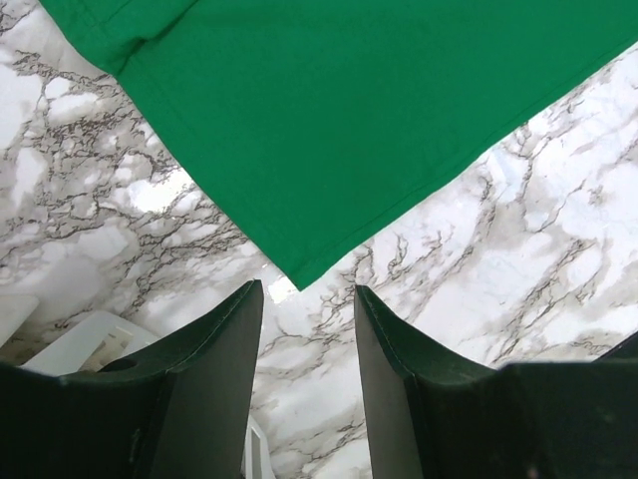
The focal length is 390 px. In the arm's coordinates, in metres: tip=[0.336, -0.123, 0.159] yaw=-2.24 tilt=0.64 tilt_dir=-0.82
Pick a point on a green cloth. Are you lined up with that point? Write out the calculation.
Green cloth: at (317, 115)
Spot straight below the gripper: (292, 224)
Gap right in the picture ≈ 0.019 m
Gap up in the picture ≈ 0.075 m
Picture right, in the arm's axes = (cos(yaw), sin(yaw)) = (cos(-2.24), sin(-2.24)) = (-0.620, -0.784)
Picture up, in the arm's axes = (-sin(yaw), cos(yaw)) = (0.784, -0.620)
Move = gap right * picture right + gap up * picture up = 0.019 * (-0.620, -0.784) + 0.075 * (0.784, -0.620) = (0.047, -0.061) m
New position = tip + move = (0.336, -0.123) + (0.047, -0.061) = (0.383, -0.184) m
Length of the move = sqrt(0.047^2 + (-0.061)^2) = 0.077 m
Lined up (within 0.02 m)? 0.077 >= 0.02, so no
